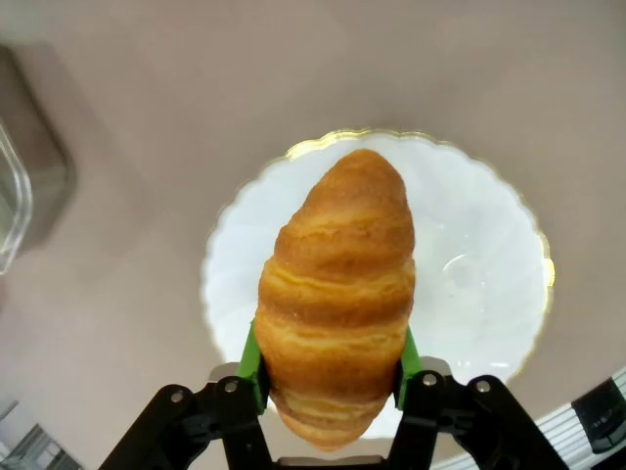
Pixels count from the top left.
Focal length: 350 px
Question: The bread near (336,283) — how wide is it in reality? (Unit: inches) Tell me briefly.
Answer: 2.0 inches wide.

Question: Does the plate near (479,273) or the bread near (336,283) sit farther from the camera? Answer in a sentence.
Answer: I'd go with the plate.

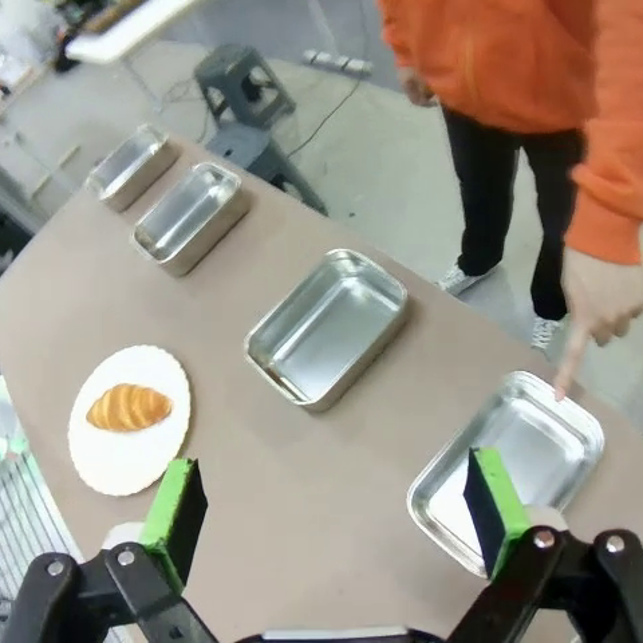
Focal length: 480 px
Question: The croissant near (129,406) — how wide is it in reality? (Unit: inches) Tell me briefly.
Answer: 2.6 inches wide.

